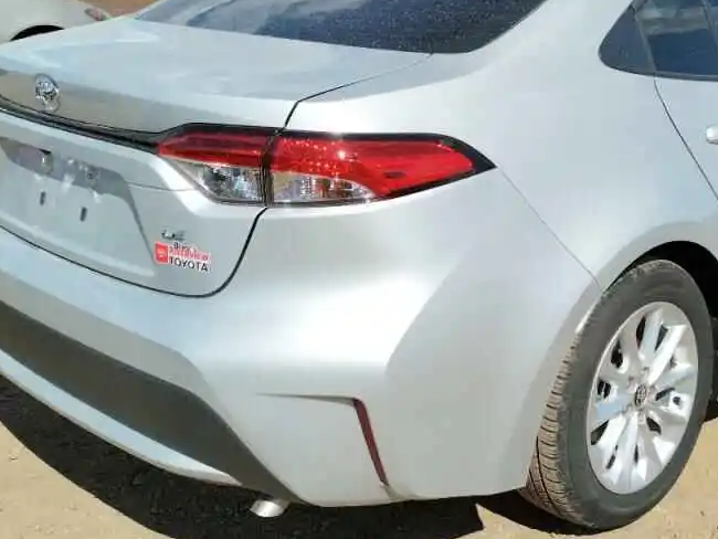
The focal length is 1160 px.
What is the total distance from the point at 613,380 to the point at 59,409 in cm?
141

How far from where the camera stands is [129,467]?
11.8 ft

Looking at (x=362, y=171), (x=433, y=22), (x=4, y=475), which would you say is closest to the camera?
(x=362, y=171)

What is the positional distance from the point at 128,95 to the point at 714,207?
156 centimetres

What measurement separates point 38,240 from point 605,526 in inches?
65.9

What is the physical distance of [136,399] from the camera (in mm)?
2739

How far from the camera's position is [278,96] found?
2.53m

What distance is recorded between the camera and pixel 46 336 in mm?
2969

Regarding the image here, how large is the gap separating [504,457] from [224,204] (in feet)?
2.92

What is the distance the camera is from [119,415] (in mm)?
2824

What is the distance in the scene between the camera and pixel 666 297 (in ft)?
9.93

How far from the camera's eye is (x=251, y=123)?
251 centimetres

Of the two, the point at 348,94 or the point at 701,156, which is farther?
the point at 701,156

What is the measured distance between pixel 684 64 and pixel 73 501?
212 centimetres

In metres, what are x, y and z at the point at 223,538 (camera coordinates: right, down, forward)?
(-0.36, 0.72, 3.22)

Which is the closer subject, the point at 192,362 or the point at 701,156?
the point at 192,362

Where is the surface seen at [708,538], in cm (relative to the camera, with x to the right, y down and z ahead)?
(96, 74, 316)

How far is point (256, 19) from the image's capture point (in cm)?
329

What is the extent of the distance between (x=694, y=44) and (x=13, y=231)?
6.41ft

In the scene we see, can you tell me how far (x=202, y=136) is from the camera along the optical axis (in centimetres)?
256

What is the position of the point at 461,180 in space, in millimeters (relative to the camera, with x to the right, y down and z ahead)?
(228, -198, 2571)

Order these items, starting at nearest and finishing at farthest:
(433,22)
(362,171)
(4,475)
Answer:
(362,171) → (433,22) → (4,475)

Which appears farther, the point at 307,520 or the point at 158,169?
the point at 307,520
